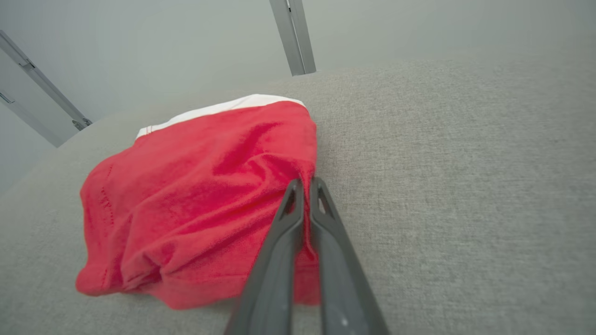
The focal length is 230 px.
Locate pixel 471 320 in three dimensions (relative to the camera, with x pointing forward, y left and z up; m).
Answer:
(0.096, -0.075, -0.067)

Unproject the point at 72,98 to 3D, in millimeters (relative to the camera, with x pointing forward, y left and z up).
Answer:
(898, 922, 276)

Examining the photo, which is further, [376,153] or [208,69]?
[208,69]

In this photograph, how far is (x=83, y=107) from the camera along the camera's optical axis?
3.033ft

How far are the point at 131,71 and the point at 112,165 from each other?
2.607 feet

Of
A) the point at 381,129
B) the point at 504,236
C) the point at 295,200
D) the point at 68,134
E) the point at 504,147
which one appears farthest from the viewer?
the point at 68,134

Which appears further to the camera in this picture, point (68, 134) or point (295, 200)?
point (68, 134)

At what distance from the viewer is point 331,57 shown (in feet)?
1.96

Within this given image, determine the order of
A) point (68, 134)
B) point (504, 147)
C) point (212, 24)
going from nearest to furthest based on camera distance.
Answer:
point (504, 147), point (212, 24), point (68, 134)

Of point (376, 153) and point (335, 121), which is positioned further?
point (335, 121)

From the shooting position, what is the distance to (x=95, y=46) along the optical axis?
0.71 metres

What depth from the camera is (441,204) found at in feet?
0.43

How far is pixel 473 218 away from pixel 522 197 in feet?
0.10

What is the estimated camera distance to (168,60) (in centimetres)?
69.9

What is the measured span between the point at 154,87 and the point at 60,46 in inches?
13.47

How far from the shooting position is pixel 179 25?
613 millimetres

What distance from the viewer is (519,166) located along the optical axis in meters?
0.14

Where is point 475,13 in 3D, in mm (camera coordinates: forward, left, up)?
(463, -370, 320)

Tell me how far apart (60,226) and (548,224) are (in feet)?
1.25

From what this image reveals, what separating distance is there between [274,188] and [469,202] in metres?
0.11

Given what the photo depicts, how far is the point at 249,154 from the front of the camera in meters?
0.14

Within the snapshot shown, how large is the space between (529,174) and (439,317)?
0.334 ft

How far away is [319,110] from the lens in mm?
234
